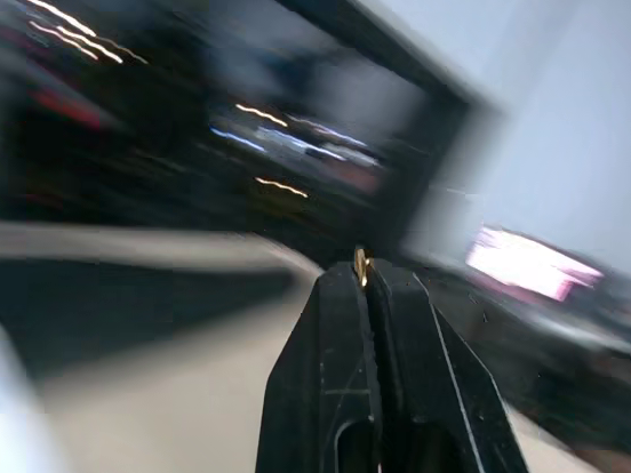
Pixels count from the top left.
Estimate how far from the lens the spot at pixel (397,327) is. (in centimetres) 6.9 centimetres
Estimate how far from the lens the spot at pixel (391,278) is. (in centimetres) 8.3 centimetres
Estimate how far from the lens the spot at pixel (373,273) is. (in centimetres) 8.8 centimetres
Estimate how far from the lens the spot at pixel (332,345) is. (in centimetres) 6.6 centimetres
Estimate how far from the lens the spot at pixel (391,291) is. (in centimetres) 7.8 centimetres
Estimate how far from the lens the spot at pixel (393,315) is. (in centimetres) 7.2 centimetres
